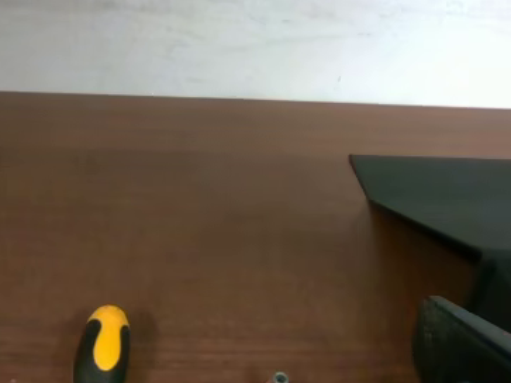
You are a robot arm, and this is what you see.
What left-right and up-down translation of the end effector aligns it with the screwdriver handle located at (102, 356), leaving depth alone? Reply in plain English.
5.2 cm left and 13.0 cm down to line up with the screwdriver handle located at (102, 356).
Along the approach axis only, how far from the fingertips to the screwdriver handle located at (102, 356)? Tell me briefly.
10.3 cm in the pointing direction.
